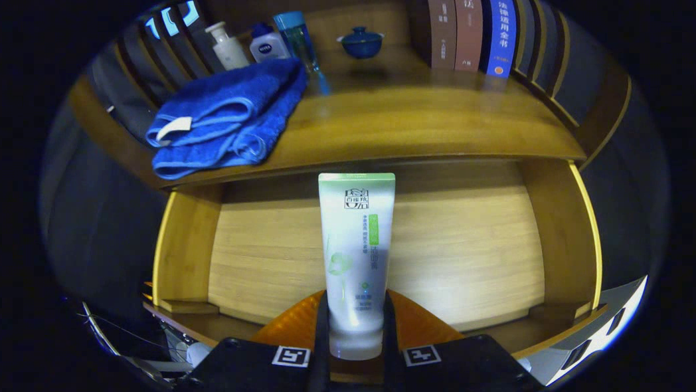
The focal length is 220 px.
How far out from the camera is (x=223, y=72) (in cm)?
21.1

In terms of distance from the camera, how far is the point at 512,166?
26.6 cm

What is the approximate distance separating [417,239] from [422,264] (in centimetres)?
3.5

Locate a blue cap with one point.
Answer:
(261, 29)

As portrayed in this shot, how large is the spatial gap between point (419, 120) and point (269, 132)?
0.140m

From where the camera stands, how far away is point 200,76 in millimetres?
264

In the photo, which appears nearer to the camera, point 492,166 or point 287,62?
point 287,62

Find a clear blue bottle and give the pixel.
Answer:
(299,40)

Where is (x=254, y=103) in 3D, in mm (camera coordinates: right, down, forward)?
(-85, -95, 166)

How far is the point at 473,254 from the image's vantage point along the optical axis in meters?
0.227

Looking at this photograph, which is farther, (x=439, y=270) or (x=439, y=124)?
(x=439, y=270)

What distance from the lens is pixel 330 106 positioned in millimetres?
221

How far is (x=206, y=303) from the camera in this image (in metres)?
0.248

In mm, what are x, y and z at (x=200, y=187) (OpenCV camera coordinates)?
(-229, -19, 280)

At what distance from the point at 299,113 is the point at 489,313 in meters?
0.357

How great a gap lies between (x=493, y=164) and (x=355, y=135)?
23.0 cm

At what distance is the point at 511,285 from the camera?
0.195m

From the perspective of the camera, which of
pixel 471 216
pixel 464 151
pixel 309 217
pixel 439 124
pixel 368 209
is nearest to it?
pixel 368 209

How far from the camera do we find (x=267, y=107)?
19.6 centimetres

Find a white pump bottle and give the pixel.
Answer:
[226,45]
